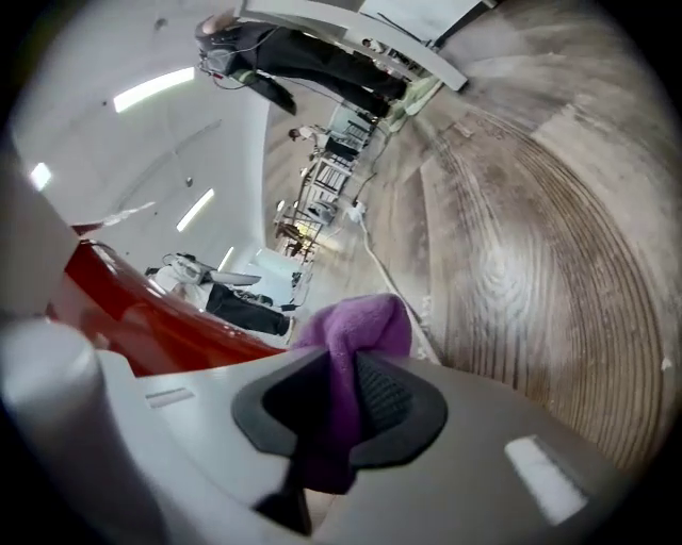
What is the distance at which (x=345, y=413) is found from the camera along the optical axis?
3.47 inches

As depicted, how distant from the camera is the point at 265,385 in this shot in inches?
2.15

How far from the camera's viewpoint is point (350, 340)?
0.095 m

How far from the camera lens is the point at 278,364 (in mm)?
71

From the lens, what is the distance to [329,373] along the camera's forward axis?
0.310 ft

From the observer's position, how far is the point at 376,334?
0.099 meters

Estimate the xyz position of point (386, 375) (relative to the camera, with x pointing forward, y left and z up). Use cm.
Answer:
(7.0, -2.0, -5.3)

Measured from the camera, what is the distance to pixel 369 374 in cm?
8.4

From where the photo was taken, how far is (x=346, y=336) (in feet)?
0.313

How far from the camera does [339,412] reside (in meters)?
0.089
